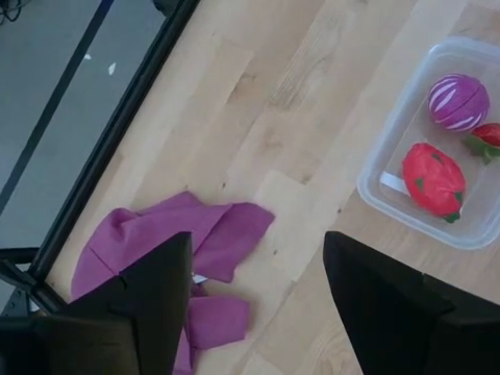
The lateral shift required before the jaws line up with the red fruit @ 433,178 is 17.2 cm to the right.
Taken left-right from the claw, the purple cloth @ 228,227 is located 1.3 cm to the left.
The lateral shift required before the jaws line up with the small strawberry @ 488,141 is 22.7 cm to the right.
